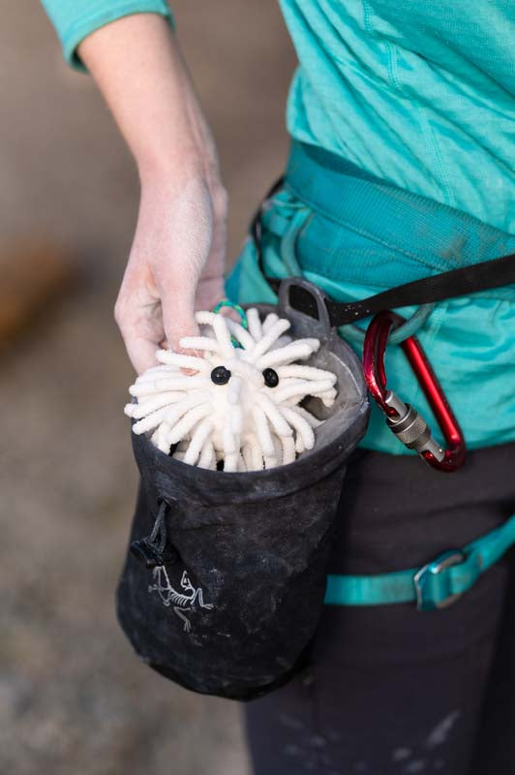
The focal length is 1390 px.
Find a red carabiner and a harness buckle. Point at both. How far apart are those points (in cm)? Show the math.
Red carabiner: pixel (404, 411), depth ≈ 77.0 cm
Harness buckle: pixel (437, 581), depth ≈ 86.6 cm
Offset across the image ≈ 11.2 cm
Depth offset = 86.6 - 77.0 = 9.6 cm
Straight-line distance = √(offset across the image² + depth offset²) = √(11.2² + 9.6²) = 14.8 cm
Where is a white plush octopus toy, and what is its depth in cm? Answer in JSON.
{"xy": [233, 395], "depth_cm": 73.9}
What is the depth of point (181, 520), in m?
0.752
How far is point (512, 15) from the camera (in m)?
0.723
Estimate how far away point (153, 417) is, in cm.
74.9
